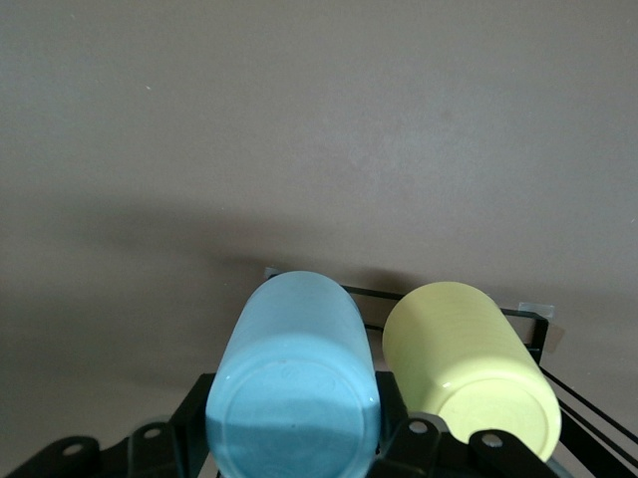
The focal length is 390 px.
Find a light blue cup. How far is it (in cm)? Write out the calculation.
Pixel: (293, 403)
Endpoints: (216, 374), (373, 374)
Size in the image = 373 - 216 = 157 px
Actual size ≈ 5.4 cm
Depth = focal length × actual size / size in the image = 390 × 5.4 / 157 = 13.4 cm
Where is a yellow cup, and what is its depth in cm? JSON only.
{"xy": [464, 368], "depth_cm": 15.2}
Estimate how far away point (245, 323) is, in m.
0.16
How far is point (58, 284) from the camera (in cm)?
29.6
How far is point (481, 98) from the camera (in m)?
0.29
